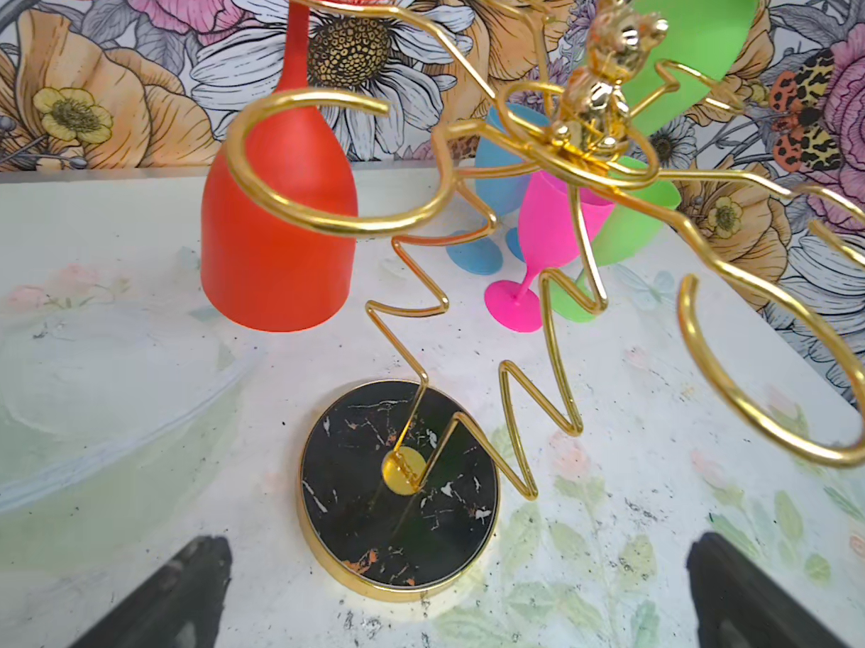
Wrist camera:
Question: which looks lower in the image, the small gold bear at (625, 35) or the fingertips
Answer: the fingertips

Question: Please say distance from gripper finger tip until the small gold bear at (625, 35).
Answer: 15 centimetres

